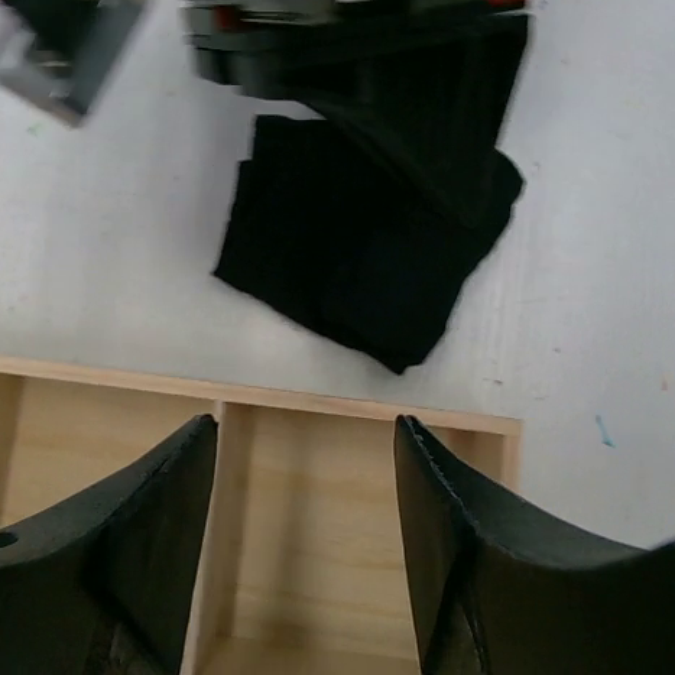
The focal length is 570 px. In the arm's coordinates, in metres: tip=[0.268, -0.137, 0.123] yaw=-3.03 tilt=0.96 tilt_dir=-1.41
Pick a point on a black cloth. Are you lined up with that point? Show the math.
Black cloth: pixel (331, 242)
Going straight down, the gripper lands at: (324, 417)
Offset right in the picture ≈ 0.000 m
Offset up in the picture ≈ 0.079 m
Picture right, in the arm's axes = (cos(yaw), sin(yaw)) = (cos(-3.03), sin(-3.03)) = (-0.994, -0.111)
Picture up, in the arm's axes = (-sin(yaw), cos(yaw)) = (0.111, -0.994)
Move = offset right × picture right + offset up × picture up = 0.000 × (-0.994, -0.111) + 0.079 × (0.111, -0.994) = (0.009, -0.079) m
Goal = tip + move = (0.268, -0.137) + (0.009, -0.079) = (0.277, -0.216) m
Distance to move = √(0.009² + (-0.079)²) = 0.080 m
Lined up (within 0.02 m)? 0.080 ≥ 0.02, so no
